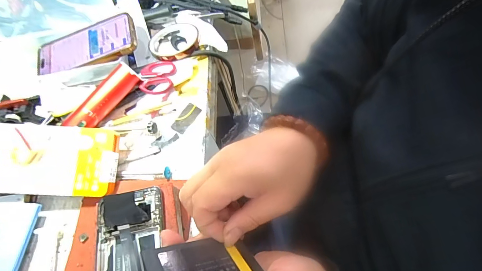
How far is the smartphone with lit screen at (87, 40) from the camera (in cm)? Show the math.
Endpoints: (37, 62), (135, 30)
Actual size ≈ 16.2 cm
Size in pixels = sqrt((135 - 37)^2 + (62 - 30)^2) = 103 px
Focal length ≈ 270 px
Depth = focal length * actual size / size in pixels = 270 * 16.2 / 103 = 42.5 cm
